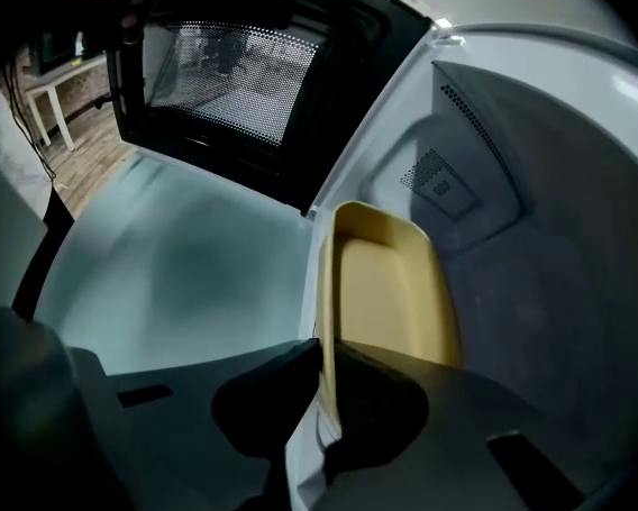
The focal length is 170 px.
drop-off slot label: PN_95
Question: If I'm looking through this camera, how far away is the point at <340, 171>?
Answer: about 17.6 centimetres

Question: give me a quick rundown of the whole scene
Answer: A dark gripper is holding the rim of a yellow rectangular tub inside what looks like a microwave with a white interior. The open door has a dark frame and a perforated mesh window. A white-legged table and wood-look flooring show in the background at the upper left.

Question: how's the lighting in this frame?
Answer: It's dim and uneven, with heavy shadow along the bottom and a few bright reflections near the top right.

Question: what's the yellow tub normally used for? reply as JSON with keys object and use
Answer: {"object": "yellow tub", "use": "holding or storing food or small items"}

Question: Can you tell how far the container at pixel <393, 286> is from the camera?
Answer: about 14.3 centimetres

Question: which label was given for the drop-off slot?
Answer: The drop-off slot label is PN_95.

